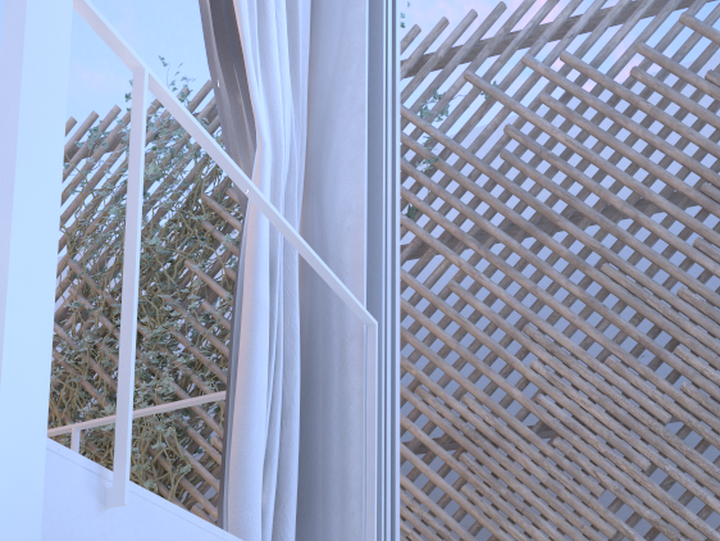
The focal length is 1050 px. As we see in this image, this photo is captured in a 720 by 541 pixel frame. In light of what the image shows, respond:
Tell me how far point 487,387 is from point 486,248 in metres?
0.51

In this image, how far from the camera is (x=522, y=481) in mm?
3582

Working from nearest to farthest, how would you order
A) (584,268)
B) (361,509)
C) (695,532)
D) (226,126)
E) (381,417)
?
(361,509), (381,417), (226,126), (695,532), (584,268)

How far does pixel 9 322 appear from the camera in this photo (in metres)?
0.27

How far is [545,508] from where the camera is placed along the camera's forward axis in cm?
350

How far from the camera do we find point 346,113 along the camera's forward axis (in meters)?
2.16

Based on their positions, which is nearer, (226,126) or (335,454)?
(335,454)

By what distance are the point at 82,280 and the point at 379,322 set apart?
287 centimetres

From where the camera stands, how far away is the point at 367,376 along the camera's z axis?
73.4 inches

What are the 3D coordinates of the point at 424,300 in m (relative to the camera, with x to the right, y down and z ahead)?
(0.32, 0.15, 5.60)

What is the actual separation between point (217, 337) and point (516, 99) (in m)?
1.41

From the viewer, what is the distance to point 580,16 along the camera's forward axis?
454 cm

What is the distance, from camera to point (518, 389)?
382 cm

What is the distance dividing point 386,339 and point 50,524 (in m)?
1.04

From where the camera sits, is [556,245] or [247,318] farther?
[556,245]

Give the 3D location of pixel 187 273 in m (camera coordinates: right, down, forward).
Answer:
(-0.69, 0.02, 4.55)

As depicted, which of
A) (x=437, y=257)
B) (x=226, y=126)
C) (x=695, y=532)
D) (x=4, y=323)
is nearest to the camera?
(x=4, y=323)

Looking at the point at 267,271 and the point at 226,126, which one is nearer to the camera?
the point at 267,271

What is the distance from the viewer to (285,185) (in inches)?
80.4

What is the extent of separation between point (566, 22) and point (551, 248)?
971mm

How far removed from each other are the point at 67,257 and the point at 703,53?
2.58 meters

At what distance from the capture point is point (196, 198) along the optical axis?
184 inches

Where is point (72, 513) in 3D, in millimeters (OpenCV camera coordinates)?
(-300, 237, 1087)
